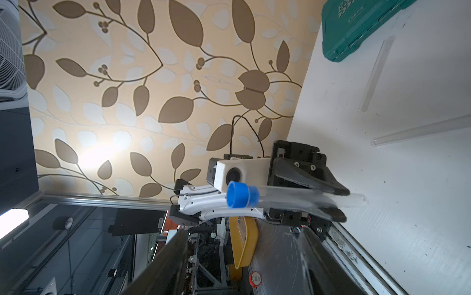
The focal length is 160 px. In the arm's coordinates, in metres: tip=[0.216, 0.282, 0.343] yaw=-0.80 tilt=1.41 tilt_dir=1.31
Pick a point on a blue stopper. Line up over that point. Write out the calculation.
Blue stopper: at (240, 195)
Where the gripper would land: right of the picture
Gap right in the picture ~ -0.005 m
Gap up in the picture ~ 0.025 m
Picture right, in the arm's axes = (cos(yaw), sin(yaw)) = (cos(-0.80), sin(-0.80)) = (0.697, -0.717)
Picture up, in the arm's axes = (-sin(yaw), cos(yaw)) = (0.717, 0.697)
Move = gap right * picture right + gap up * picture up = -0.005 * (0.697, -0.717) + 0.025 * (0.717, 0.697) = (0.014, 0.021) m
Goal = tip + move = (0.216, 0.282) + (0.014, 0.021) = (0.230, 0.303) m
Length of the move = sqrt(0.014**2 + 0.021**2) = 0.025 m
Lined up before the move (within 0.02 m)? 0.025 >= 0.02, so no
